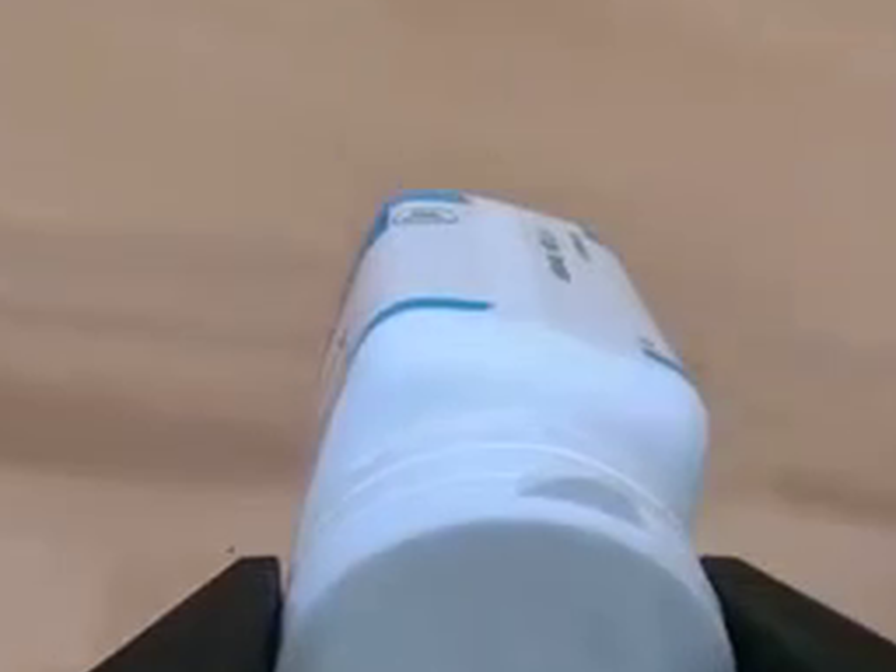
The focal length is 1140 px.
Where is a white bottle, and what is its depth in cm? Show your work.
Position in the image: (509, 666)
Edge pixels: (304, 515), (707, 587)
Span in pixels = sqrt((707 - 304)^2 + (587 - 515)^2) = 409 px
Physical span ≈ 3.4 cm
Distance from the camera = focal length * physical span / span in pixels = 1140 * 3.4 / 409 = 9.5 cm
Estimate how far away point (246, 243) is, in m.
0.206
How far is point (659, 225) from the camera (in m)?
0.198
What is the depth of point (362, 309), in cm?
12.7
